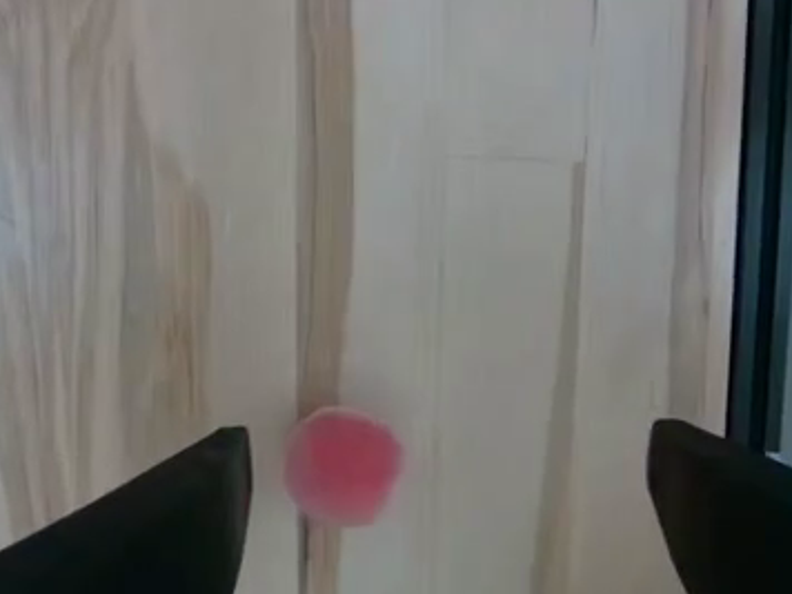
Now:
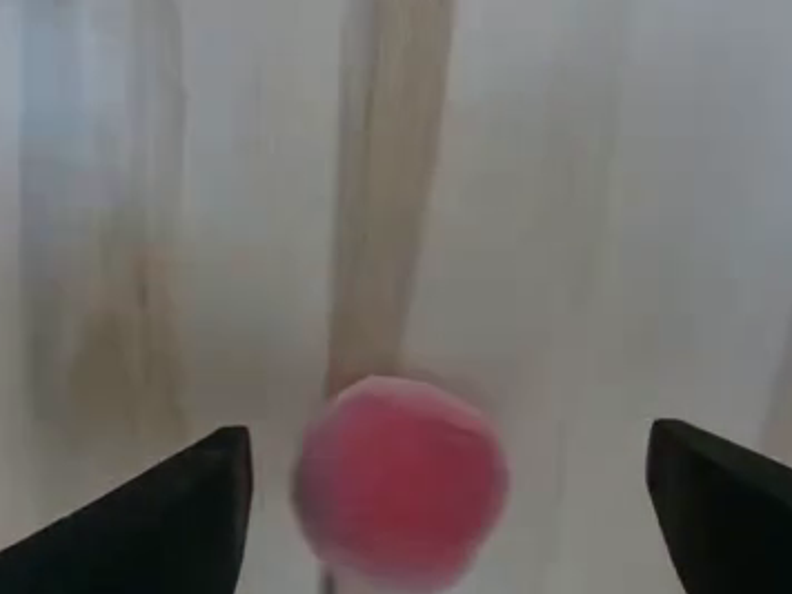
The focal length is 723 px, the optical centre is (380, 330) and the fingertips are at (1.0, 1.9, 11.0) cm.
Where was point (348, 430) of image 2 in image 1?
[313, 431]
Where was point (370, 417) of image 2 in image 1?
[325, 423]
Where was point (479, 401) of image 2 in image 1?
[386, 418]
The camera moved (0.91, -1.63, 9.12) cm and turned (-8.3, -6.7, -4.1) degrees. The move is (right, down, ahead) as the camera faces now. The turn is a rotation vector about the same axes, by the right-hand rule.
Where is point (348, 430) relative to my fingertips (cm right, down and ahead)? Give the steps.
Match in image 1: (313, 431)
Lens distortion: small
Corrected for the turn = (313, 431) rotated by (8.3, 6.7, 4.1) degrees = (395, 323)
Disparity in y = 323 - 430 = -107 px
Pixels from centre = 323 - 330 = -7 px
Depth = (focal length * move down - pixels from centre * move ahead) / disparity = (723 * (-1.63) - (-7) * 9.12) / (-107) = (-1178.49 - (-63.84)) / (-107) = -1114.65 / (-107) = 10.4 cm
Right of the camera = (x - centre x) * depth / focal length = (348 - 380) * 10.4 / 723 = -0.5 cm
Down from the camera = (y - centre y) * depth / focal length = (430 - 330) * 10.4 / 723 = 1.4 cm
From the fingertips = (right, down, depth) - fingertips = (-0.5, 1.4, 10.4) - (1.0, 1.9, 11.0) = (-1.5, -0.5, -0.6) cm
Between the fingers? yes
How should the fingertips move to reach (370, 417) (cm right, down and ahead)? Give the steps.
Match in image 1: (325, 423)
Lens distortion: small
Corrected for the turn = (325, 423) rotated by (8.3, 6.7, 4.1) degrees = (407, 317)
Disparity in y = 317 - 417 = -100 px
Pixels from centre = 317 - 330 = -13 px
Depth = (focal length * move down - pixels from centre * move ahead) / disparity = (723 * (-1.63) - (-13) * 9.12) / (-100) = (-1178.49 - (-118.56)) / (-100) = -1059.93 / (-100) = 10.6 cm
Right of the camera = (x - centre x) * depth / focal length = (370 - 380) * 10.6 / 723 = -0.1 cm
Down from the camera = (y - centre y) * depth / focal length = (417 - 330) * 10.6 / 723 = 1.3 cm
From the fingertips = (right, down, depth) - fingertips = (-0.1, 1.3, 10.6) - (1.0, 1.9, 11.0) = (-1.1, -0.6, -0.4) cm
Between the fingers? yes
